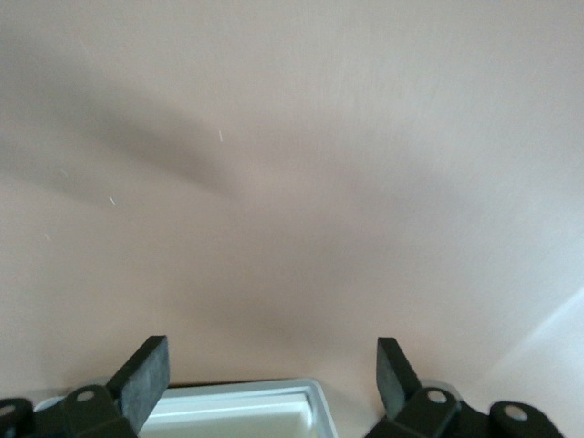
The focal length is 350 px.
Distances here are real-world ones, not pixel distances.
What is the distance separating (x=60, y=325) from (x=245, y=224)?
19.0 centimetres

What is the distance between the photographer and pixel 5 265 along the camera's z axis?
27.3cm

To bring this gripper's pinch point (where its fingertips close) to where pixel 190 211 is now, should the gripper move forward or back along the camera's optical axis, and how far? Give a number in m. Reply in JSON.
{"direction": "forward", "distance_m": 0.115}

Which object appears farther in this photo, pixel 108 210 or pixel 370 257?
pixel 370 257

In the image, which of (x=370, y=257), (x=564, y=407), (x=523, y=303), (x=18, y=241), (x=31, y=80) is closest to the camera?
(x=31, y=80)

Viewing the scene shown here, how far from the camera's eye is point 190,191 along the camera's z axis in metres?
0.271

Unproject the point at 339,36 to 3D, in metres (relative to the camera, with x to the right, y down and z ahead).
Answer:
(0.030, -0.125, 0.236)

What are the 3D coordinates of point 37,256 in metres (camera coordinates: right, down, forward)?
(-0.202, 0.027, 0.275)

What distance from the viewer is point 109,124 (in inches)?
9.32

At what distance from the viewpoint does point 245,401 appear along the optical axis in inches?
14.91

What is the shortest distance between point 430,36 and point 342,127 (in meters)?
0.086

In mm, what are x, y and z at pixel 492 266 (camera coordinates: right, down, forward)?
(211, 47, 375)

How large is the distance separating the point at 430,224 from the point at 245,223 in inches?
6.78

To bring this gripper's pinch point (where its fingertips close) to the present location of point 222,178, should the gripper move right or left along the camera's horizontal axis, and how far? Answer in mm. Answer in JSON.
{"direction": "left", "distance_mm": 45}

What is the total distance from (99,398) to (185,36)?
205 millimetres

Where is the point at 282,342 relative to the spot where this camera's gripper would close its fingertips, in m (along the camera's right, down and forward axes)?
(-0.003, 0.065, 0.210)

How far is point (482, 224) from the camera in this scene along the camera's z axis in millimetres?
343

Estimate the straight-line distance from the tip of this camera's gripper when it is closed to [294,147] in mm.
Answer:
159

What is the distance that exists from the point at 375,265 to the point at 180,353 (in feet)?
0.702

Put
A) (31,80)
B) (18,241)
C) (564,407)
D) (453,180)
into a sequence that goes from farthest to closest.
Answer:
(564,407) > (453,180) > (18,241) > (31,80)

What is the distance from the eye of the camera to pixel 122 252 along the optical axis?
286 mm

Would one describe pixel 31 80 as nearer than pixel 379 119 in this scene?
Yes

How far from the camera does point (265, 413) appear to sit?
1.275ft

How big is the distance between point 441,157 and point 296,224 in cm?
13.5

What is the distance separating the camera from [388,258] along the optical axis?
0.342m

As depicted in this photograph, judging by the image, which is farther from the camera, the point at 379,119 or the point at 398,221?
the point at 398,221

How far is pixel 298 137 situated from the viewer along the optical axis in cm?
26.6
